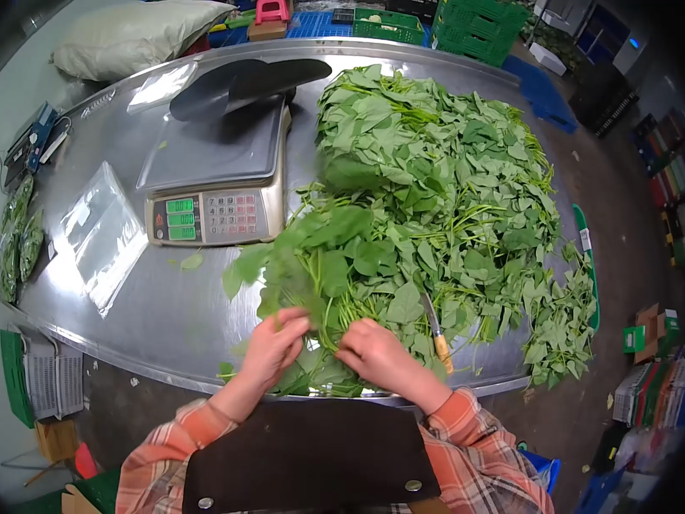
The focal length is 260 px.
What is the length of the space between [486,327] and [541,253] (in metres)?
0.20

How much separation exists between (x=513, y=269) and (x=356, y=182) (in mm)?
373

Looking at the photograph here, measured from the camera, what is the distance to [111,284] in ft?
1.54

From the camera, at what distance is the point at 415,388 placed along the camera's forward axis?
0.985 feet

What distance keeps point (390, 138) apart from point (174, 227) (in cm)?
47.6

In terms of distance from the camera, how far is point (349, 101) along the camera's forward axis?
0.42m

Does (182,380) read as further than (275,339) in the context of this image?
Yes

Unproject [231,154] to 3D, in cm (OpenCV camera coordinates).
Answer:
(-22.0, -20.8, 47.1)

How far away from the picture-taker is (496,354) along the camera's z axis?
48.9 centimetres

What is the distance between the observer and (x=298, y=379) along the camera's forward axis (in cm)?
43.5

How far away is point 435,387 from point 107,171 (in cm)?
96.7

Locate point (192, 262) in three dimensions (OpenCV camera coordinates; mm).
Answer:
(-326, 13, 512)

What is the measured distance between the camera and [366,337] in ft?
1.08

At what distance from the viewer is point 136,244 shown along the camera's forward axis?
1.668 ft

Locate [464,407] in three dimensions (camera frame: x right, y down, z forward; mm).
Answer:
(171, 204, 292)

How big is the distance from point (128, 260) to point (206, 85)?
465mm

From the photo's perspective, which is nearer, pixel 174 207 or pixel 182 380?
pixel 182 380

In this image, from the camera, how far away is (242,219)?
48.4 cm

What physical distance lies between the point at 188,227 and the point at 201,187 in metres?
0.09

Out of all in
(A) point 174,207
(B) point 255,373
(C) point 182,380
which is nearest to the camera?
(B) point 255,373

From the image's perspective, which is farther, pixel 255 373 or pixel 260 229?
pixel 260 229

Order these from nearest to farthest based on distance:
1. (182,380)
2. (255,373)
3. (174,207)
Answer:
(255,373)
(182,380)
(174,207)

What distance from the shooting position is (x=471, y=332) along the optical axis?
51.1cm
